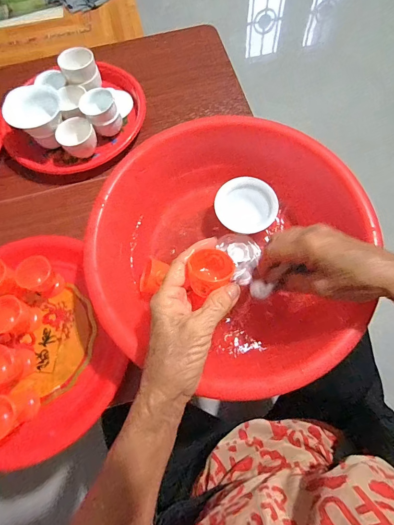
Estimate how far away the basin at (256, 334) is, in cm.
39.1
